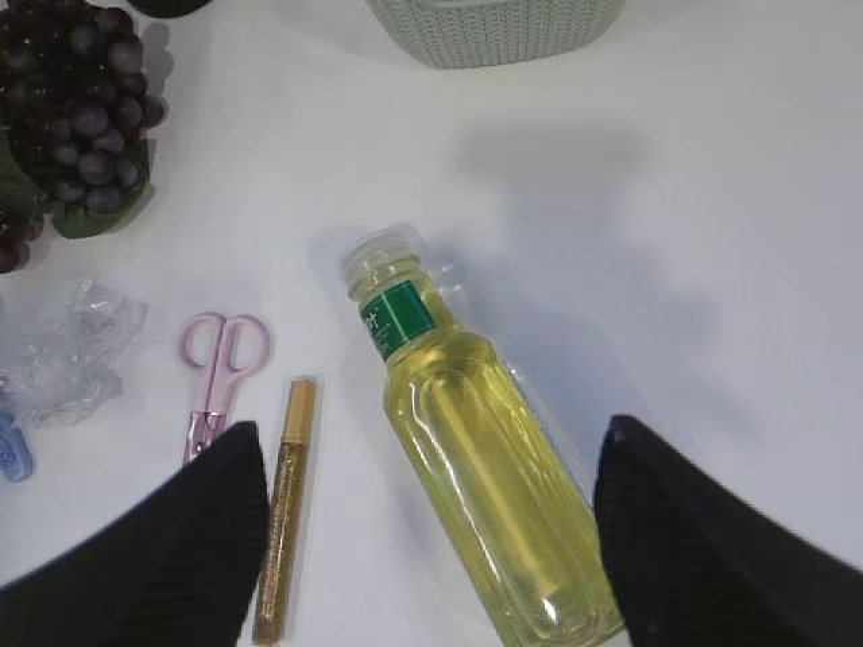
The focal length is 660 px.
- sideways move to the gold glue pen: 7.4 cm left
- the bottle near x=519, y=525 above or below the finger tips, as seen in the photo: below
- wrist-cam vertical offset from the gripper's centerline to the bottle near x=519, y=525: 12.8 cm down
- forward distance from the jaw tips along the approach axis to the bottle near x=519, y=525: 11.3 cm
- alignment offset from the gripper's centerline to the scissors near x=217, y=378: 11.1 cm left, 11.6 cm down
